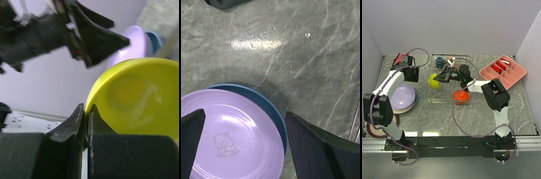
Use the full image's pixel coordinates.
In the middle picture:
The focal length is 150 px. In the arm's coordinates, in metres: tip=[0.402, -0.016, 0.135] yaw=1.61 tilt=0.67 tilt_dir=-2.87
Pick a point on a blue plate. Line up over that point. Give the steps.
Blue plate: pixel (273, 114)
Where the gripper would land: (258, 93)
Gap right in the image ≈ 0.025 m
Gap up in the image ≈ -0.032 m
Image right, in the arm's axes = (cos(yaw), sin(yaw)) = (cos(1.61), sin(1.61)) = (-0.039, 0.999)
Image up, in the arm's axes = (-sin(yaw), cos(yaw)) = (-0.999, -0.039)
Move = gap right × image right + gap up × image up = 0.025 × (-0.039, 0.999) + (-0.032) × (-0.999, -0.039) = (0.031, 0.026) m
Goal = tip + move = (0.402, -0.016) + (0.031, 0.026) = (0.433, 0.010) m
Distance to move = √(0.031² + 0.026²) = 0.040 m
Lined up already (within 0.02 m)? 0.040 ≥ 0.02, so no
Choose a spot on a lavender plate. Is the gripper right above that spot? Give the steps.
Lavender plate: pixel (231, 145)
Where the gripper would land: (258, 93)
Gap right in the image ≈ -0.042 m
Gap up in the image ≈ -0.089 m
Image right, in the arm's axes = (cos(yaw), sin(yaw)) = (cos(1.61), sin(1.61)) = (-0.039, 0.999)
Image up, in the arm's axes = (-sin(yaw), cos(yaw)) = (-0.999, -0.039)
Move = gap right × image right + gap up × image up = -0.042 × (-0.039, 0.999) + (-0.089) × (-0.999, -0.039) = (0.091, -0.038) m
Goal = tip + move = (0.402, -0.016) + (0.091, -0.038) = (0.493, -0.054) m
Distance to move = √(0.091² + (-0.038)²) = 0.099 m
Lined up (within 0.02 m)? 0.099 ≥ 0.02, so no
